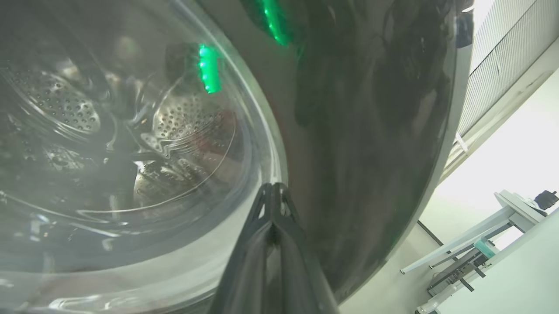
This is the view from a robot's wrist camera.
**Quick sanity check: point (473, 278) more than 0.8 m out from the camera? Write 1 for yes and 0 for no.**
1

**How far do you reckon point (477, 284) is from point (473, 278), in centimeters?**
about 3.3 cm

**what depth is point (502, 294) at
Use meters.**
about 0.970 m

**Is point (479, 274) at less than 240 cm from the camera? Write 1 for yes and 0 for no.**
1

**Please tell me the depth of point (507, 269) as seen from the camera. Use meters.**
about 0.989 m

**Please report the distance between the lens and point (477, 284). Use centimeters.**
about 105.9 cm

